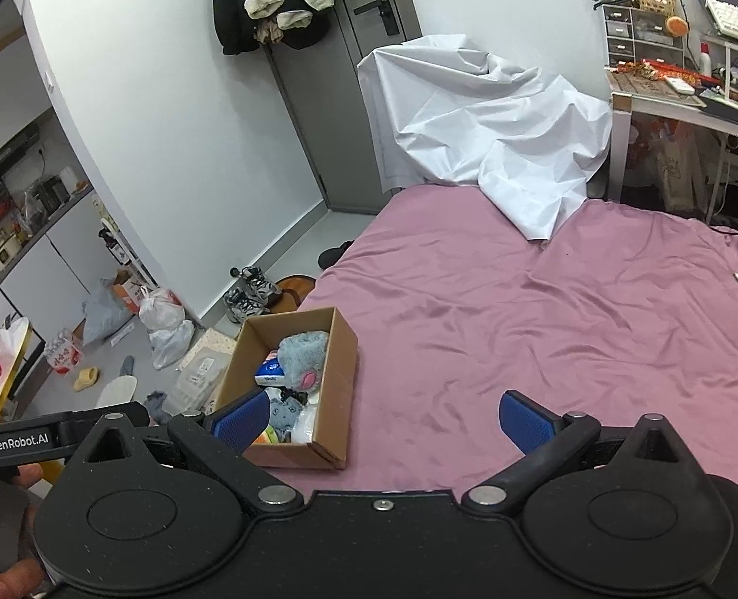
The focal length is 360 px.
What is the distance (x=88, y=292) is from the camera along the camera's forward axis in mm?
1801

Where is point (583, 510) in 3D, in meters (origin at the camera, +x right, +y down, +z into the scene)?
(0.036, 0.036, 0.045)

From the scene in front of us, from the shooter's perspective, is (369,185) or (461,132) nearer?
(461,132)

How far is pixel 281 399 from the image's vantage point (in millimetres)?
471

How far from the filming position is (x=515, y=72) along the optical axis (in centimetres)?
76.7

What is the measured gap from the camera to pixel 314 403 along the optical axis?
1.420ft

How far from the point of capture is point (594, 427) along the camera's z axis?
0.075 meters

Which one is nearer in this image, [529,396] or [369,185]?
[529,396]

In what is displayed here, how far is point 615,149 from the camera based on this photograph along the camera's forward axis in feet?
1.881

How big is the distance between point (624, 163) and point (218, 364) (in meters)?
1.338

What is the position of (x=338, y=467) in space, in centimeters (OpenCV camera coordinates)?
(-3.7, 19.6, 38.5)

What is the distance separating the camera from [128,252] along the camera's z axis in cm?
128.5

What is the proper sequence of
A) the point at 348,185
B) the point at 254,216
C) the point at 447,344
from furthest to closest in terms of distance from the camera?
the point at 348,185, the point at 254,216, the point at 447,344

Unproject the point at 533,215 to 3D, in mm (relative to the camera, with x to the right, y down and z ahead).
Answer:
(291, -152, 578)

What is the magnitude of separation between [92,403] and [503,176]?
1.895 m

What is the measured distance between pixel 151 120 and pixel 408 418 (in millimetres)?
1298

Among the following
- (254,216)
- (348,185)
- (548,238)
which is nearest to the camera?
(548,238)

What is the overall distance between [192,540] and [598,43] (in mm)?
1143

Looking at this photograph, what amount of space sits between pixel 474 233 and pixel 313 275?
3.117 feet

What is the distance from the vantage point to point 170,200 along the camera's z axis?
3.833 ft

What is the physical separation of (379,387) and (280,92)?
58.72 inches

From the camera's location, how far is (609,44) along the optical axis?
54.0cm
